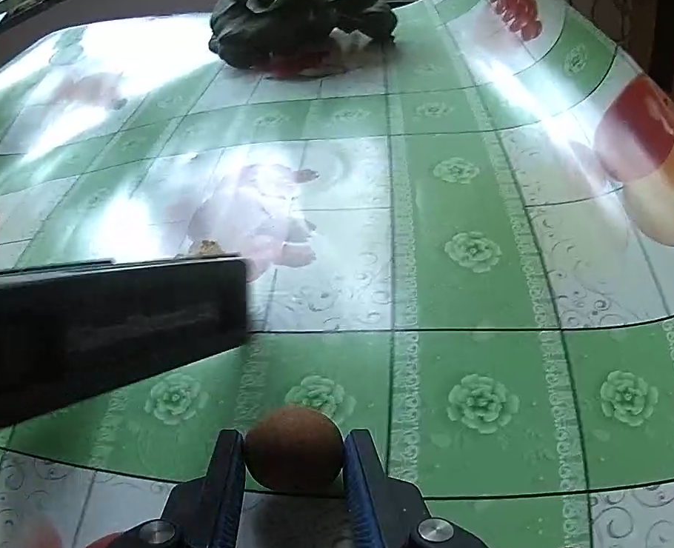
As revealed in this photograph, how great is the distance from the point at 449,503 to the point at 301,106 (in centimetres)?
25.5

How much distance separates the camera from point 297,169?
0.235 metres

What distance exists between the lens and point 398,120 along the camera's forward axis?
0.859ft

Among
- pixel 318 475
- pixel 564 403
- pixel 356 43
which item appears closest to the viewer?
pixel 318 475

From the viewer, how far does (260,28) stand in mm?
340

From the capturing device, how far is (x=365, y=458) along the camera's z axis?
102 millimetres

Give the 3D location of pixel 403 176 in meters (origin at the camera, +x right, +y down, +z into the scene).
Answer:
(0.033, -0.048, 0.220)

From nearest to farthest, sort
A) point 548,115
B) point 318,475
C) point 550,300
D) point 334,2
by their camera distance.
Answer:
1. point 318,475
2. point 550,300
3. point 548,115
4. point 334,2

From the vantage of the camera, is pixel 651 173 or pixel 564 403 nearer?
pixel 564 403

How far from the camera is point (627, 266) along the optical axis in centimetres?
15.9

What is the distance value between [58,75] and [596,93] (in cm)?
47.3

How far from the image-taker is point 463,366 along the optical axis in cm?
14.3

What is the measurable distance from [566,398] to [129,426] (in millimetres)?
147

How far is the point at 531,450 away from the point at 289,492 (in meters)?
0.073

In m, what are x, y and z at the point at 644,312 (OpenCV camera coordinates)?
(0.117, 0.011, 0.145)

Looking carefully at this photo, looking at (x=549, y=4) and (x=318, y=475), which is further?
(x=549, y=4)

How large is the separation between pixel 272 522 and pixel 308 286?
90 millimetres

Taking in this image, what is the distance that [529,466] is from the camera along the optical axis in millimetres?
117

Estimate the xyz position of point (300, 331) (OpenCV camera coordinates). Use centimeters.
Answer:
(-1.3, 2.0, 16.1)

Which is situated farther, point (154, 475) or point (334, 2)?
point (334, 2)

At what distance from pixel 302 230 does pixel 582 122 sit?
0.162m

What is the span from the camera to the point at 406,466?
0.400 ft

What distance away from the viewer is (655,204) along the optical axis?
6.44 inches
